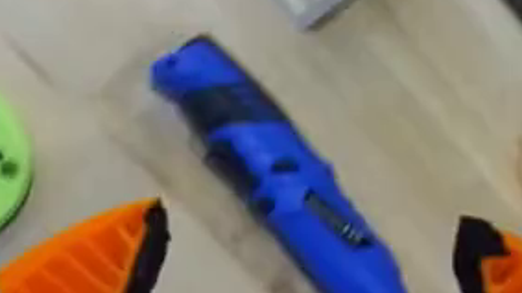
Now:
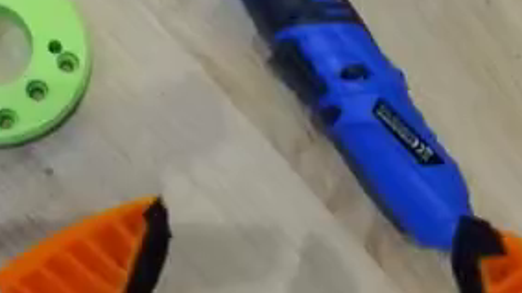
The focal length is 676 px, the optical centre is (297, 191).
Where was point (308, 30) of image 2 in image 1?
[240, 130]
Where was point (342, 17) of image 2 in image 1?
[270, 117]
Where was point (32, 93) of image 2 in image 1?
out of view
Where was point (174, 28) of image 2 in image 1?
[113, 133]
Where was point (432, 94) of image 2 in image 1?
[361, 182]
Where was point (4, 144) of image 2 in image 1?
out of view
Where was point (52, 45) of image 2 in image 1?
out of view
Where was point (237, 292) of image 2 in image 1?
out of view
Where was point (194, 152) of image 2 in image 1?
hidden
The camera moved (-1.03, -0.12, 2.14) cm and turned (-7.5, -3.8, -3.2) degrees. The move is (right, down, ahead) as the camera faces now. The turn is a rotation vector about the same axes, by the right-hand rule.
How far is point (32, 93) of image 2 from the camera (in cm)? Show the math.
In image 1: out of view, so can't triangulate
Depth ≈ 31.2 cm
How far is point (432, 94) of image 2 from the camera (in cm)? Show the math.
In image 1: (361, 182)
Lens distortion: small
With the camera's turn undone = (361, 182) rotated by (7.5, 3.8, 3.2) degrees = (410, 97)
Shift in x = 410 - 432 = -22 px
Pixels from centre = 410 - 297 = 113 px
Depth = (focal length · move right - pixels from centre · move ahead) / shift = (676 · (-1.03) - 113 · 2.14) / (-22) = (-696.28 - 241.82) / (-22) = -938.1 / (-22) = 42.6 cm
